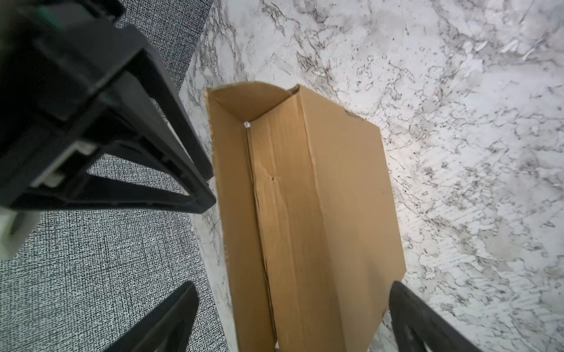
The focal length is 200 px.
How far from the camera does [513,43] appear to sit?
0.158m

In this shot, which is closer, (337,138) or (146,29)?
(337,138)

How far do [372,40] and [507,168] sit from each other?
0.176m

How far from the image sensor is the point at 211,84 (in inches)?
17.31

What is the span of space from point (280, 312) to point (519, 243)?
19.7cm

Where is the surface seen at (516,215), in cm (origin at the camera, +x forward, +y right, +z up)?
(16.0, 18.5, -2.7)

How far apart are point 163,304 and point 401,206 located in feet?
0.715

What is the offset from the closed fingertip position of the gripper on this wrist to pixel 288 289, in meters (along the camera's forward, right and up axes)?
(0.022, 0.000, -0.011)

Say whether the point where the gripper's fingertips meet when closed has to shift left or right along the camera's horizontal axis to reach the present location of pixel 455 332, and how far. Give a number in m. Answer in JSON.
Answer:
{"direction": "right", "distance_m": 0.049}

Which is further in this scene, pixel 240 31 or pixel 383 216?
pixel 240 31

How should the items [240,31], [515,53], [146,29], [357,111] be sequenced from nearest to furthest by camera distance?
[515,53], [357,111], [240,31], [146,29]

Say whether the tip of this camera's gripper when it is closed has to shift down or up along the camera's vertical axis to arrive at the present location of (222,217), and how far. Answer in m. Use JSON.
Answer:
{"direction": "up", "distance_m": 0.031}

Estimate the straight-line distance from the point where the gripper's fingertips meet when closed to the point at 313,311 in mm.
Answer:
27

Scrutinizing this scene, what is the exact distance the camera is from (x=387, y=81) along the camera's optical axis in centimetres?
21.7

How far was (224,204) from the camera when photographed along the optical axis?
0.358 ft

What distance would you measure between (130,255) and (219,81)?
1.395 feet

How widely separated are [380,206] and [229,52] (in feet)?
1.290

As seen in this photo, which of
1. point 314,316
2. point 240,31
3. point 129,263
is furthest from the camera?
point 129,263

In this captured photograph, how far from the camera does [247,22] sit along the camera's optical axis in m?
0.358

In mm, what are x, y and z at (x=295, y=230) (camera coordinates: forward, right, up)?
(114, 4, -28)

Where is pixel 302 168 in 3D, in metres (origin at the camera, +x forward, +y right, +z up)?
(0.112, 0.008, 0.006)

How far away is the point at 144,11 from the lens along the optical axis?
45.4 centimetres

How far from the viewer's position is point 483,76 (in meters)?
0.170

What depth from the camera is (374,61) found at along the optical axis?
22.4 cm

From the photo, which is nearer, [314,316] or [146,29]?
[314,316]

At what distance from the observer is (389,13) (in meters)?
0.213

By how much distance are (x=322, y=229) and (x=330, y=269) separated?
0.066 feet
